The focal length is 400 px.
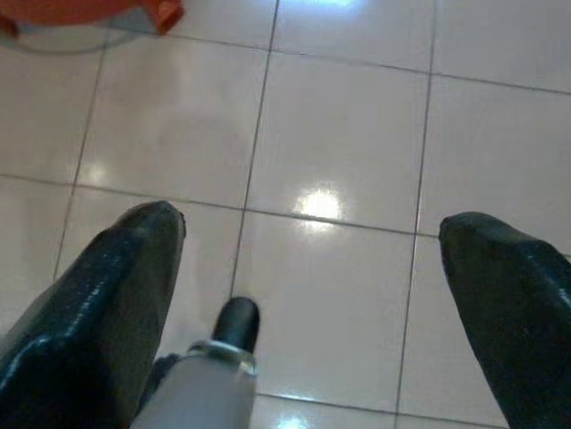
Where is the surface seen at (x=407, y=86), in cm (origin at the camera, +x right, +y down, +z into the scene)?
(21.4, -22.4, 69.4)

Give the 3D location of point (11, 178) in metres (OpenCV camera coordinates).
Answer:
(-0.463, -0.062, 0.668)

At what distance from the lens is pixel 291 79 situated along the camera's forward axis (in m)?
0.692

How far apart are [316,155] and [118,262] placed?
2.049 feet

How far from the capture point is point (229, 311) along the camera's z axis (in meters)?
0.636

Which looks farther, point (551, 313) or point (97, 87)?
point (97, 87)

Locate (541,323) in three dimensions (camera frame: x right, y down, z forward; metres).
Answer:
(0.042, 0.018, 0.065)

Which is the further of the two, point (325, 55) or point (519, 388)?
point (325, 55)

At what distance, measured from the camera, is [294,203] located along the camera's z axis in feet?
2.190

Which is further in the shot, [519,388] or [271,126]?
[271,126]

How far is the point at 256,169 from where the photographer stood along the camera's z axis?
67.3 centimetres

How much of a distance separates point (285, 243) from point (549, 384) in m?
0.597

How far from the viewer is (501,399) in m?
0.077

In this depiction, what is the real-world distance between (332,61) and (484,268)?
0.678m

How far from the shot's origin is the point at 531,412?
69mm

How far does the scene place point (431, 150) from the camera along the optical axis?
2.234ft

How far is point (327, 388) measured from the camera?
63.5 centimetres

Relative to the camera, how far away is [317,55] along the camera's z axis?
0.697 metres

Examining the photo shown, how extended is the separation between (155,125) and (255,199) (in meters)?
0.215

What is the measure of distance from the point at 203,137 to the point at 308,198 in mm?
207

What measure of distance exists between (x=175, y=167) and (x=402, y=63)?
437mm
